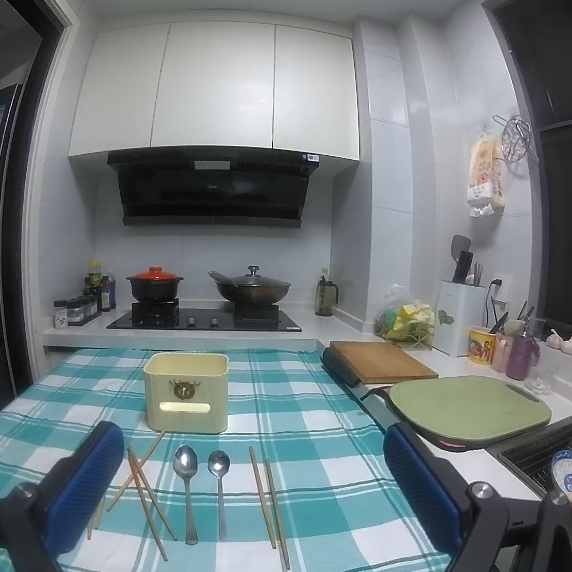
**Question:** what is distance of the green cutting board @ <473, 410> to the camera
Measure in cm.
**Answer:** I'd say 51 cm.

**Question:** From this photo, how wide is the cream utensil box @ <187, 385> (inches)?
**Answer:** Somewhere near 6 in.

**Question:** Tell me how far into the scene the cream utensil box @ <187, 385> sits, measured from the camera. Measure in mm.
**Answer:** Looks like 562 mm.

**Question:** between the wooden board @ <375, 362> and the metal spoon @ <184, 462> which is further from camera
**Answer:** I think the wooden board.

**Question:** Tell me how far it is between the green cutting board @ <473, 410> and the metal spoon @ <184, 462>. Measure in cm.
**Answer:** approx 56 cm

